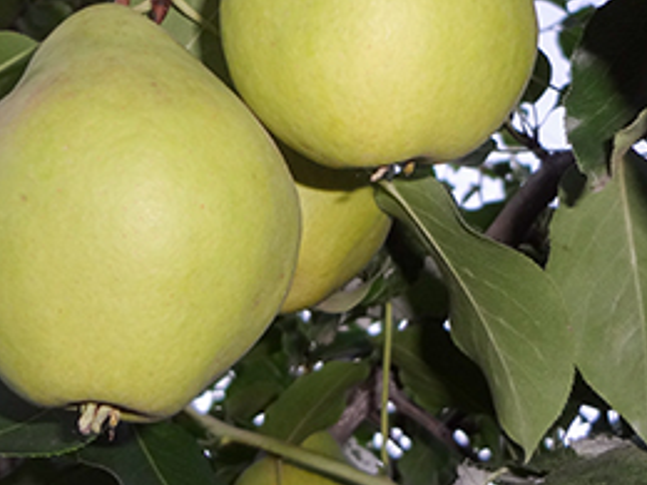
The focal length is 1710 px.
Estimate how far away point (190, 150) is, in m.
0.360
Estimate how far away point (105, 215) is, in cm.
34.9
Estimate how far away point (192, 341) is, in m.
0.362
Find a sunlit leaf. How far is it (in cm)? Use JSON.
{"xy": [633, 287], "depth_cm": 46.5}
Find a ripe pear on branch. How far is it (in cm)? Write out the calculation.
Pixel: (115, 225)
Edges: (95, 429), (130, 11)
Size in the image = sqrt((130 - 95)^2 + (429 - 11)^2) = 419 px
Actual size: about 8.8 cm
Depth = focal length * actual size / size in the image = 1710 * 8.8 / 419 = 35.9 cm
